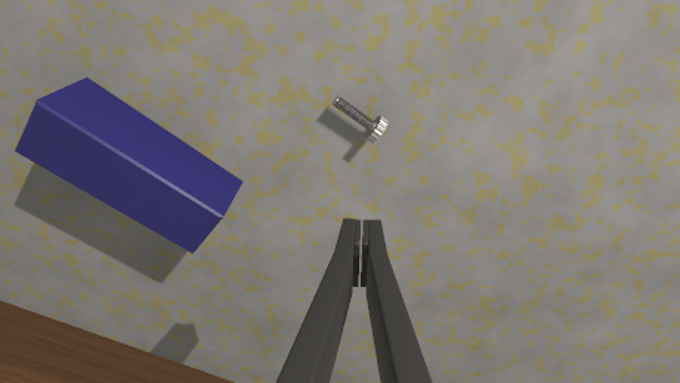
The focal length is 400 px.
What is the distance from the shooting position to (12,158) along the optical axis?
1.039ft

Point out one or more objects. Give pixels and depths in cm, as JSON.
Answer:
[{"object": "block", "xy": [127, 163], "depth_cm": 25.3}, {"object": "bolt", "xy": [364, 119], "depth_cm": 26.5}]

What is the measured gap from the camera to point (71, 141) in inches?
9.73

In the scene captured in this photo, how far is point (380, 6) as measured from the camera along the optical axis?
0.785ft

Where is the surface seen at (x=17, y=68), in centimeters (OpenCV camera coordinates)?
(-21.8, -8.3, 27.8)

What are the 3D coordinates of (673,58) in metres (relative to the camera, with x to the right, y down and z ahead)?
(0.214, -0.085, 0.241)

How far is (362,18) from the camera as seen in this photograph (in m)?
0.244

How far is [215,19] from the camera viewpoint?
251 mm

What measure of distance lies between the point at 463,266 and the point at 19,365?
1.872 metres

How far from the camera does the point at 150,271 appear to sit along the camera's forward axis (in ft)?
1.215

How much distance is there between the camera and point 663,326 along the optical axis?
0.365 metres

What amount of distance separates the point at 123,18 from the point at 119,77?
40mm

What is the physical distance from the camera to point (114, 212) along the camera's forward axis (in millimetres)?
337
